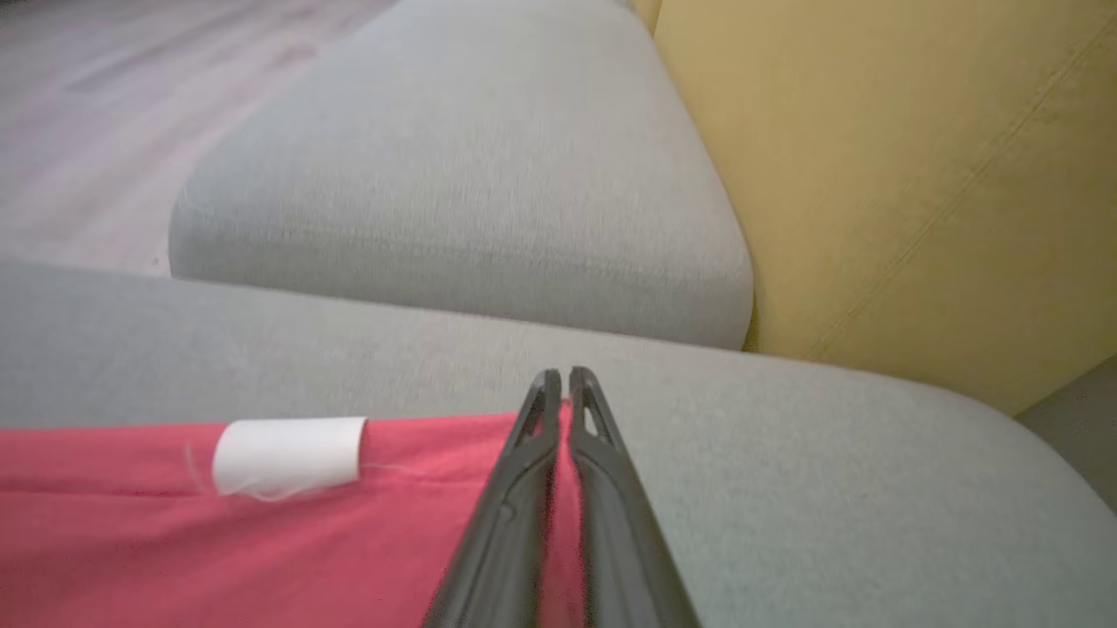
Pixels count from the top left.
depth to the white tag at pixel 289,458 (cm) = 16.3
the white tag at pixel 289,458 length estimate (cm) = 5.3
